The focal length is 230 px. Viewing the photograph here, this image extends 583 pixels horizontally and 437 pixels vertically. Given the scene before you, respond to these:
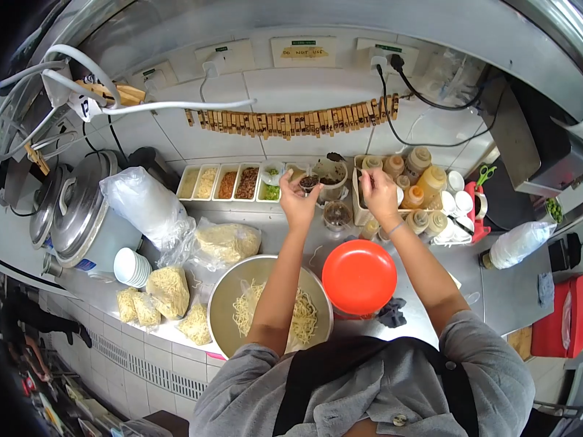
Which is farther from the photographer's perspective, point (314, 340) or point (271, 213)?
point (271, 213)

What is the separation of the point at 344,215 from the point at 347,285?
0.794 ft

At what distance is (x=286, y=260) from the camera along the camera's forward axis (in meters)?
0.44

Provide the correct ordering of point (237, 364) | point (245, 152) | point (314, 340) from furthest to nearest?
point (245, 152) → point (314, 340) → point (237, 364)

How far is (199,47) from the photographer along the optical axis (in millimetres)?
320

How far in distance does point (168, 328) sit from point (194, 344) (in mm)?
122

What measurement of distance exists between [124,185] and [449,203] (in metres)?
0.91

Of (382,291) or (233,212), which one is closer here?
(382,291)

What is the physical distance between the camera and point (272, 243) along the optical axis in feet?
2.26

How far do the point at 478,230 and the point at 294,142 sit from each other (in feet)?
2.12

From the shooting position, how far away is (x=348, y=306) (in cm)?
45.2

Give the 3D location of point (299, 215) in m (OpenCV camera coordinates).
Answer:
(0.017, -0.006, 0.467)

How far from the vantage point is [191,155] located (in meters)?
0.71

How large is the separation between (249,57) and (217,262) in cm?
50.3

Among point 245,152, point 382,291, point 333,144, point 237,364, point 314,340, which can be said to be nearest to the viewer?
point 237,364

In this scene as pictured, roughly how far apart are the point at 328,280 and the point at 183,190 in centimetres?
54.8

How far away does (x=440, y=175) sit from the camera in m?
0.47

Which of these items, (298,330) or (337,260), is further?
(298,330)

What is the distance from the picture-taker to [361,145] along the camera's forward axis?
23.20 inches

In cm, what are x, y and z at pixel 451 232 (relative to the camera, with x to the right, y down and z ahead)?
(48.4, 4.5, 55.5)

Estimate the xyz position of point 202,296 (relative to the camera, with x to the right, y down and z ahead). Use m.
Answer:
(-0.282, 0.239, 0.629)

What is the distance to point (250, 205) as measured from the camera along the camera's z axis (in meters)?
0.73

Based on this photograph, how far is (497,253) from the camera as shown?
45.5cm
